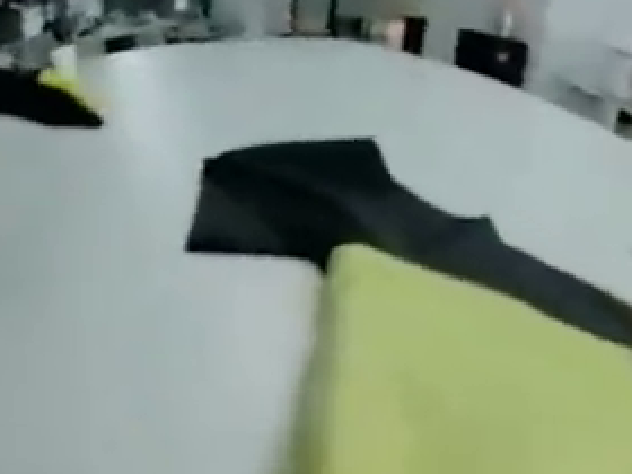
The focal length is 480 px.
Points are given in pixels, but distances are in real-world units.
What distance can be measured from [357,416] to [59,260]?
221 millimetres

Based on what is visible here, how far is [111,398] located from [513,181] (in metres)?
0.381

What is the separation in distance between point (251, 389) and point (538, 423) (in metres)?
0.112

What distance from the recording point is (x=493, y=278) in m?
0.251

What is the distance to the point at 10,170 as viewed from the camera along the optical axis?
446mm

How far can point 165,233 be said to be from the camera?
0.291 metres

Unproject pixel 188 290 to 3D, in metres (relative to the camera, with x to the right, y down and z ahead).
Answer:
(-0.065, 0.025, 0.236)

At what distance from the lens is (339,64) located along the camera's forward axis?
99.2 centimetres

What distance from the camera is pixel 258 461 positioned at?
0.479 feet

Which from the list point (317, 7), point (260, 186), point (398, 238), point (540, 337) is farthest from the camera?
point (317, 7)

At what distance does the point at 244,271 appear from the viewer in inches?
9.89

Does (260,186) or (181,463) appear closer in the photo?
(181,463)

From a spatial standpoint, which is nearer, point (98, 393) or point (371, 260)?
point (98, 393)

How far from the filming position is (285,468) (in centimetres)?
14.3

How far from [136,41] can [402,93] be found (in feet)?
16.059

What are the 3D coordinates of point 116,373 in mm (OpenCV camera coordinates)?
(-85, 54, 182)

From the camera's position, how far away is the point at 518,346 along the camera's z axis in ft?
0.635

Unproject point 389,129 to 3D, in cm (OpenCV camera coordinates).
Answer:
(7.9, -12.2, 51.4)

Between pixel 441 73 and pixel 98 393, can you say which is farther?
pixel 441 73

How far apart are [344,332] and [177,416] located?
0.071 meters

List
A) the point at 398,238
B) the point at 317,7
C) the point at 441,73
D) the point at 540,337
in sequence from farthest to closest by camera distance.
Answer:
the point at 317,7, the point at 441,73, the point at 398,238, the point at 540,337

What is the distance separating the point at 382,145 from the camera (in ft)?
1.507

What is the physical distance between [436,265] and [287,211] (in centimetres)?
9.6
